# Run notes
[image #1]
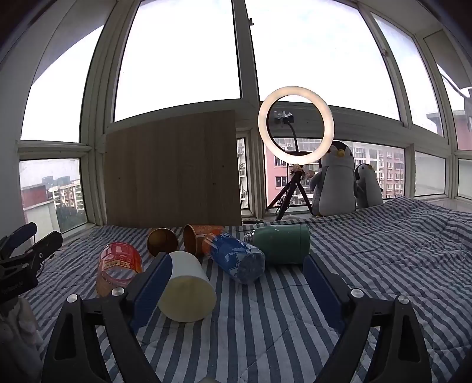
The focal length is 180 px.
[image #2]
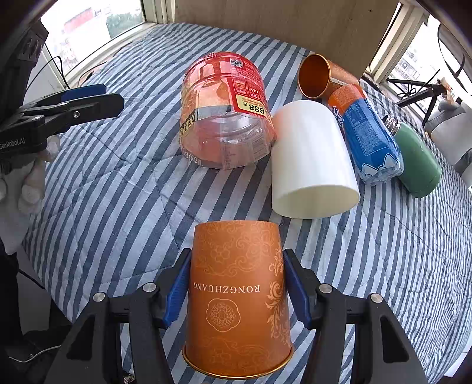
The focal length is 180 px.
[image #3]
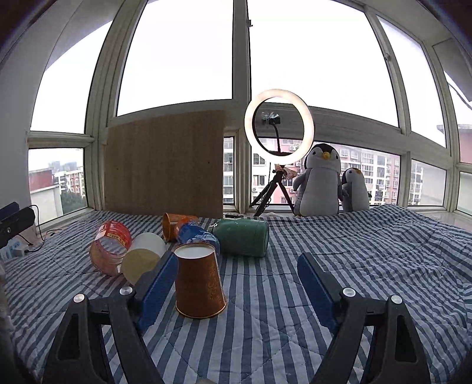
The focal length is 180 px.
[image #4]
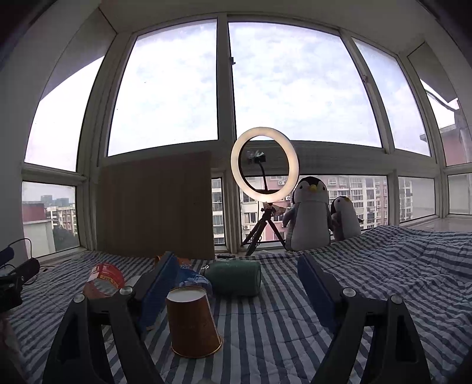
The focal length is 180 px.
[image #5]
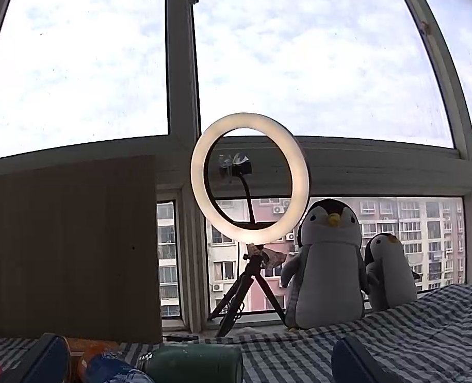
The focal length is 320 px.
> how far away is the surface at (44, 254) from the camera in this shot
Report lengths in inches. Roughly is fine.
24
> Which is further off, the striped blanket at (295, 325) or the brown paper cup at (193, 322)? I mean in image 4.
striped blanket
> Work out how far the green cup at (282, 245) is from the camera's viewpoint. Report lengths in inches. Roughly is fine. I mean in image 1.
12
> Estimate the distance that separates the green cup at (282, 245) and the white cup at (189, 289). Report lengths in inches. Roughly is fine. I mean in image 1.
7
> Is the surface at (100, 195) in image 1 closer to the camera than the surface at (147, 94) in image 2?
no
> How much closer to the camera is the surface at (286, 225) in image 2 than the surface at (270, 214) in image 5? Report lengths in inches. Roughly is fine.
21
